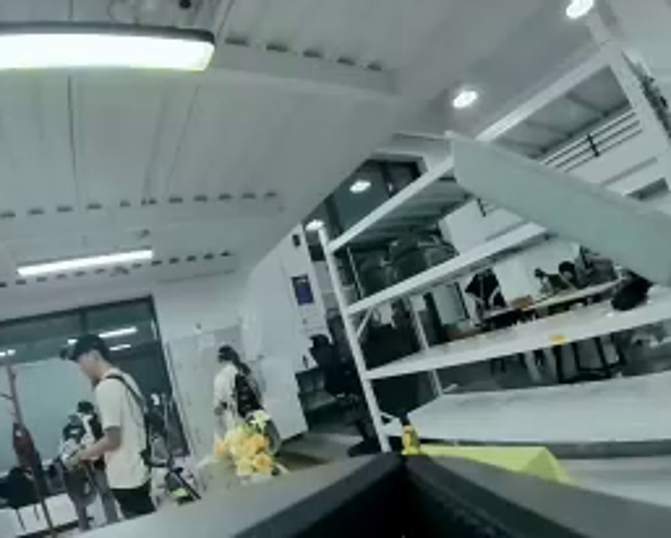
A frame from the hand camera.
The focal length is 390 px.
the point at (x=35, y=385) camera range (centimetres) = 428
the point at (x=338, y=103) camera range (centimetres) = 278
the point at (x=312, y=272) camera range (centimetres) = 609
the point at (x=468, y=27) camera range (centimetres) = 203
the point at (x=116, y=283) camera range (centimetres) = 499
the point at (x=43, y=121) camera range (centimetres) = 204
